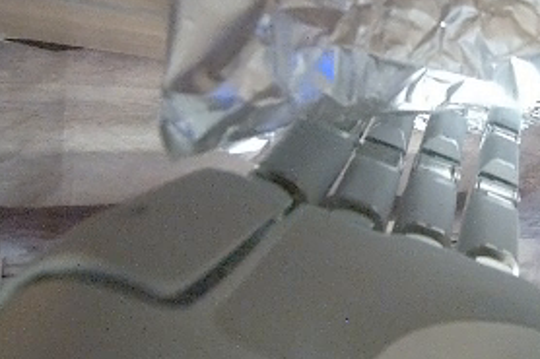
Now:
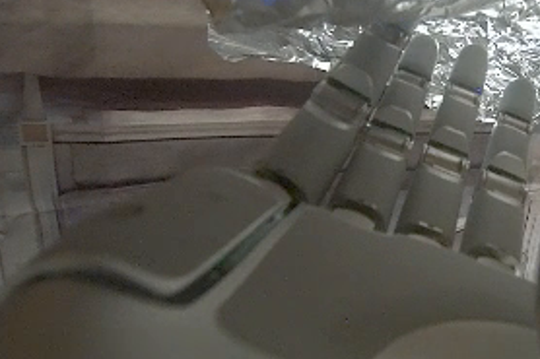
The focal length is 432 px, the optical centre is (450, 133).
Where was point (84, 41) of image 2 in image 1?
[51, 170]
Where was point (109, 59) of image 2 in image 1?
[74, 186]
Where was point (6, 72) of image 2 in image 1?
out of view
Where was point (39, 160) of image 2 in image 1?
out of view
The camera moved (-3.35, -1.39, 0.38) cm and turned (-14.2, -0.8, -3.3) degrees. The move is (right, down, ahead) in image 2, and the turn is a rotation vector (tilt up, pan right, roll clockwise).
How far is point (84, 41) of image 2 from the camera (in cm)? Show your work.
In image 1: (51, 170)
Lens distortion: small, but non-square pixels can throw off triangulation
Depth ≈ 47.7 cm
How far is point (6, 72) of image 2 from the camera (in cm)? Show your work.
In image 1: out of view, so can't triangulate
Depth ≈ 46.2 cm
